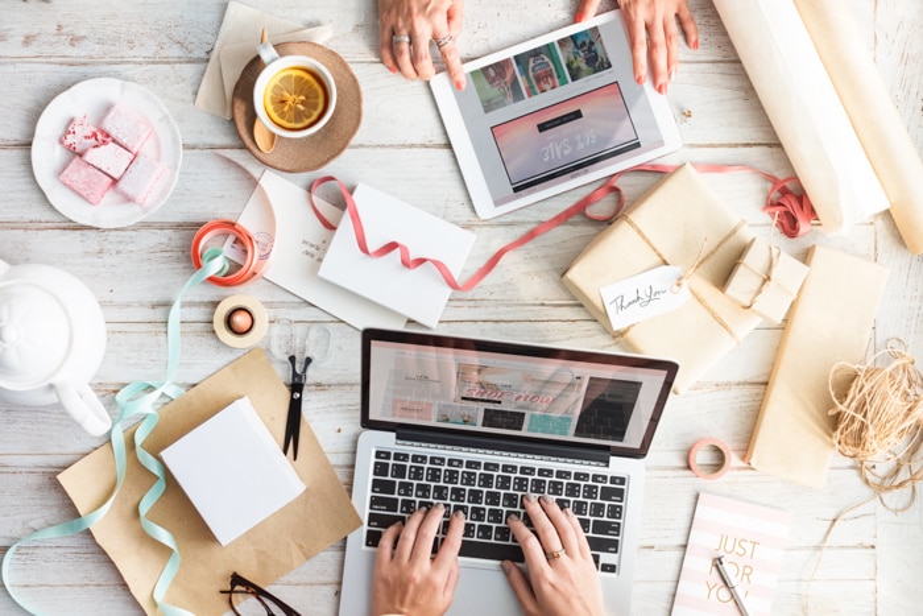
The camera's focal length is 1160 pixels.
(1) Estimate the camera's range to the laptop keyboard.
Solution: Roughly 123 cm from the viewpoint.
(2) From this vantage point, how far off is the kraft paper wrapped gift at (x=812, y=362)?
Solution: The camera is 125 cm from the kraft paper wrapped gift at (x=812, y=362).
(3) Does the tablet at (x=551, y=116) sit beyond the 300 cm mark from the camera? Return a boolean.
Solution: False
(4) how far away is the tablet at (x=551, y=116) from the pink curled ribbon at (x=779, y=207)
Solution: The distance is about 26 cm.
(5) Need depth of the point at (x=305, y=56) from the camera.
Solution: That's 122 cm.
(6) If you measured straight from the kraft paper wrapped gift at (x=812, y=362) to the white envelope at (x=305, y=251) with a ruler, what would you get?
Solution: It's about 56 cm.
